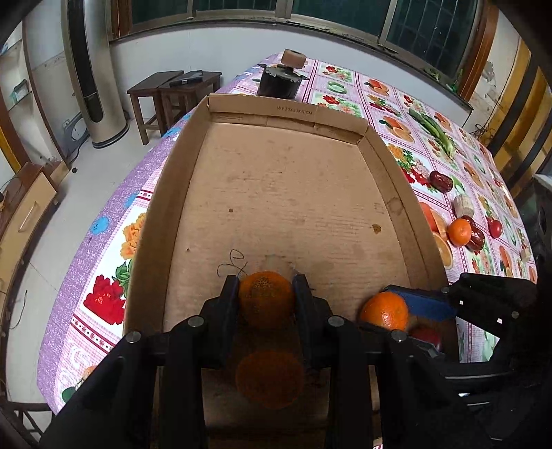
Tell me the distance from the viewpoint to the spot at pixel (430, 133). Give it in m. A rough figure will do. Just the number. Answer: 0.37
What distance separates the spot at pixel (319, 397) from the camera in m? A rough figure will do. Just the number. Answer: 0.10
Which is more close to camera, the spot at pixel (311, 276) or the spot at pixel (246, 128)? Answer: spot at pixel (311, 276)
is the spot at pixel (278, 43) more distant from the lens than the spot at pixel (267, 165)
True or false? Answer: True
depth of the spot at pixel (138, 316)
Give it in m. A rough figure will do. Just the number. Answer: 0.09
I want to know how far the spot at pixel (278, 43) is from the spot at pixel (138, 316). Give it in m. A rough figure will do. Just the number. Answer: 1.43
